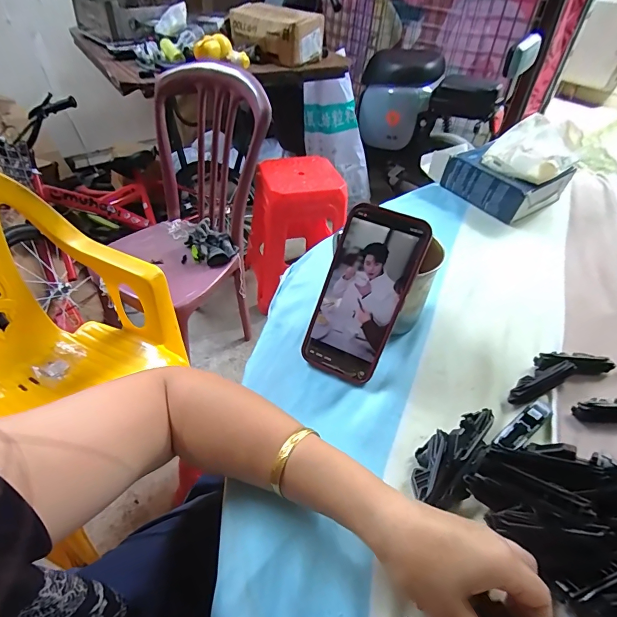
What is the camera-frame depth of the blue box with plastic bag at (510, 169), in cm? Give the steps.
Opposite edges: (449, 191), (572, 127)
True size parallel to the image plane: about 21.7 cm
Apparent size = sqrt((572 - 449)^2 + (191 - 127)^2) = 139 px
Focal length: about 390 px
Depth = focal length * true size / apparent size = 390 * 21.7 / 139 = 60.9 cm
